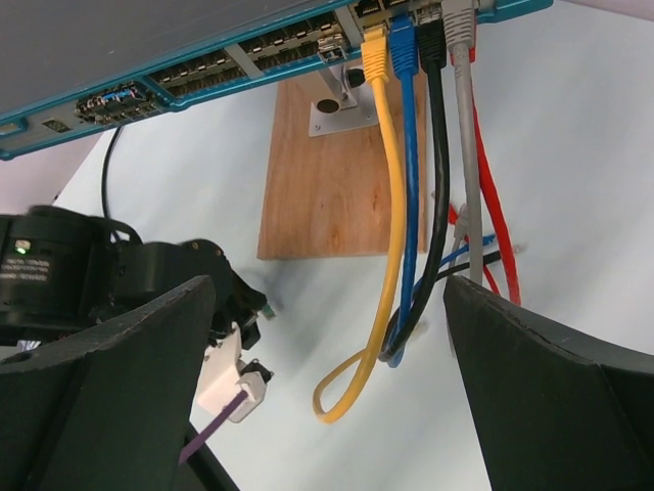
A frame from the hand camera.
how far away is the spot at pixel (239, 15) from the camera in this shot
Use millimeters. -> 213mm.
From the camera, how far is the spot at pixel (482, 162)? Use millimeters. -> Around 191mm.
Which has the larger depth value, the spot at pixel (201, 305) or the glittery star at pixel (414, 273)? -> I'd need a view that shows the glittery star, and this one doesn't.
